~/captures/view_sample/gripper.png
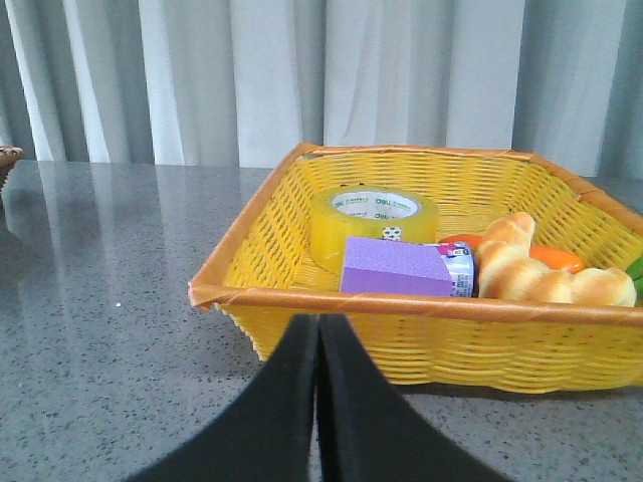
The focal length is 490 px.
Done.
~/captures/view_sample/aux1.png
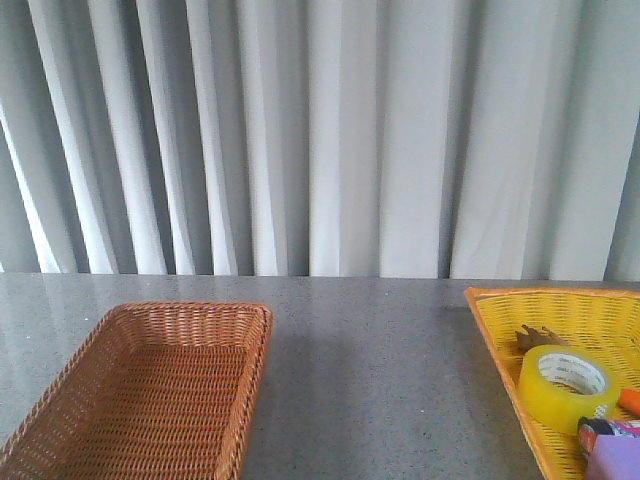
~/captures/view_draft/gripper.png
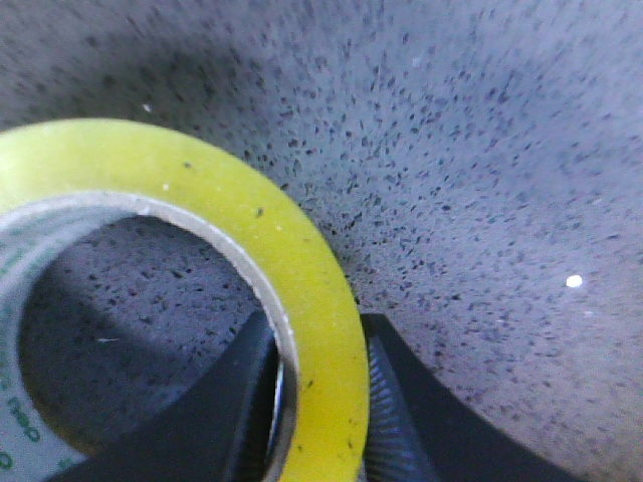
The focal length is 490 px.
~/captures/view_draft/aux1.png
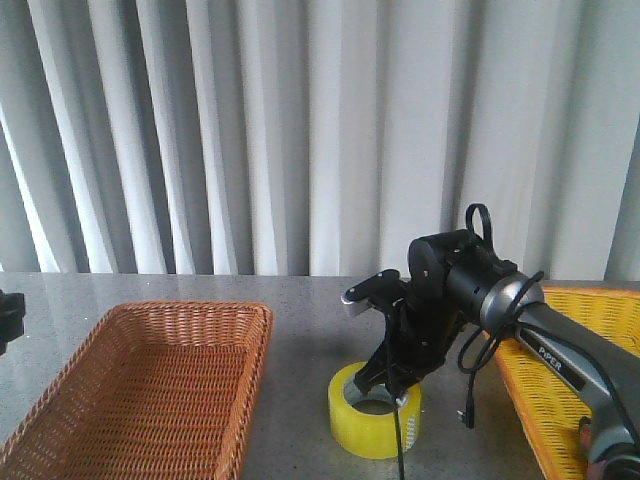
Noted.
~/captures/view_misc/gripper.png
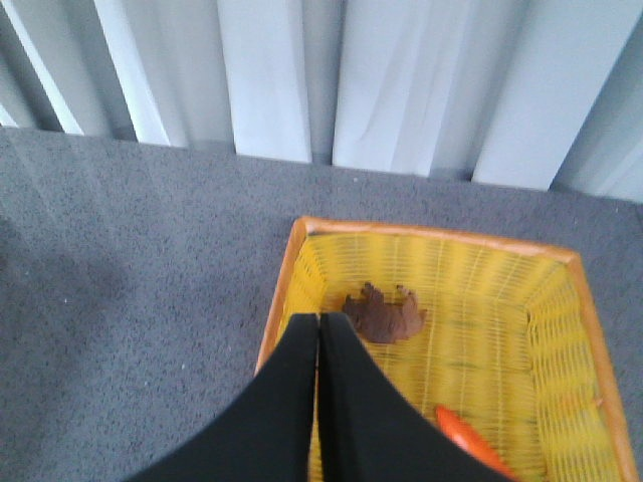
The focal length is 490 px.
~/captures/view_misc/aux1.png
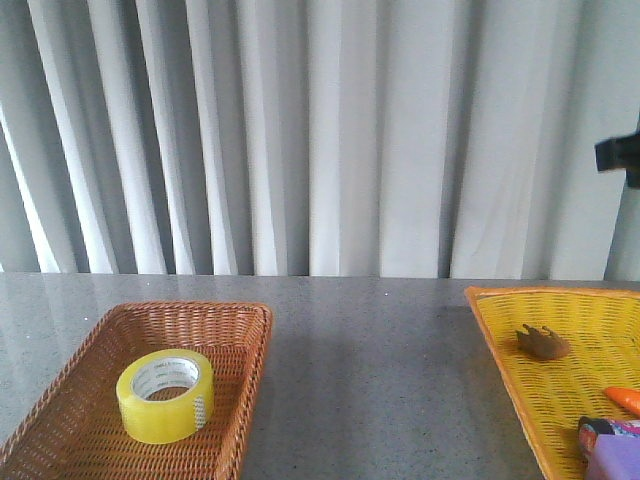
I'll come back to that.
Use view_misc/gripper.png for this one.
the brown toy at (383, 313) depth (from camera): 47.6 centimetres
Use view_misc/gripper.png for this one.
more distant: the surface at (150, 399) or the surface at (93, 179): the surface at (93, 179)
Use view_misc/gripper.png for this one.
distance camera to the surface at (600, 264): 56.3 centimetres
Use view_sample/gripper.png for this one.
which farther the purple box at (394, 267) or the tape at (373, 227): the tape
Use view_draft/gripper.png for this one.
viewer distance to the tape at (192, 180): 9.1 centimetres
